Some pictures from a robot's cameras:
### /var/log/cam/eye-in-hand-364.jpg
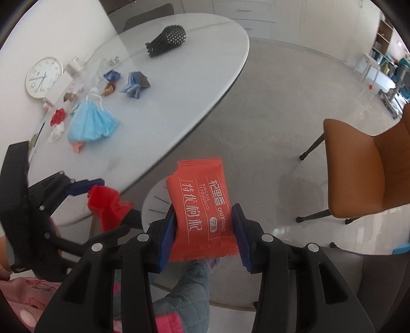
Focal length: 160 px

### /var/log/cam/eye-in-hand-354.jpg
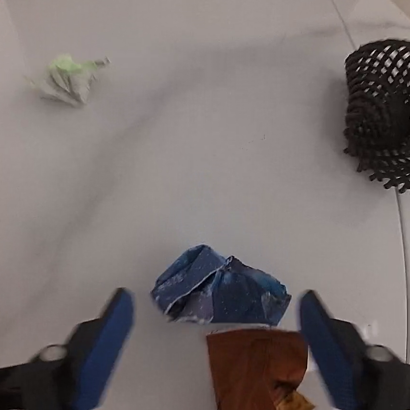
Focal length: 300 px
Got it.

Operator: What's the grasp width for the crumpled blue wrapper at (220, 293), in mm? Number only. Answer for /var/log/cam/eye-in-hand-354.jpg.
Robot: 31
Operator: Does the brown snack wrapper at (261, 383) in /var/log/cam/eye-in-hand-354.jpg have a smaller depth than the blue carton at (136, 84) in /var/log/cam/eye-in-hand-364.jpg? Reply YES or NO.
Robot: YES.
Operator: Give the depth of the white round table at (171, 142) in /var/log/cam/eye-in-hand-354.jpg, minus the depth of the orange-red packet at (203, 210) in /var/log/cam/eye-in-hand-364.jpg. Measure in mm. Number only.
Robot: 65
